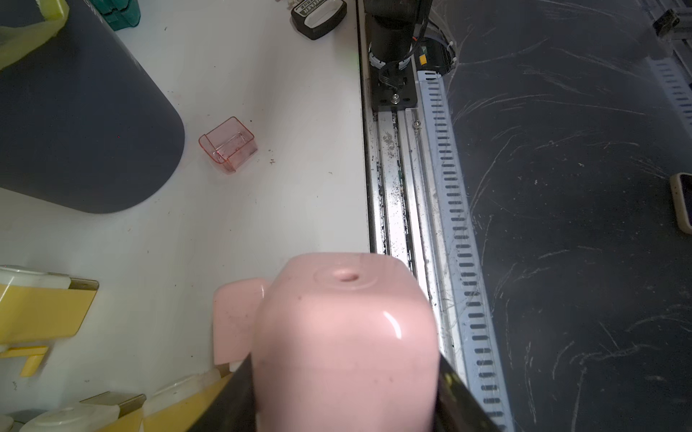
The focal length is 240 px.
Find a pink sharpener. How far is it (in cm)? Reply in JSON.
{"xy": [220, 144], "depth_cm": 36.3}
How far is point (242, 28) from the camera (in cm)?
44.3
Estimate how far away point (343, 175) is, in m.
0.345
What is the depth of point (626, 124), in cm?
35.8
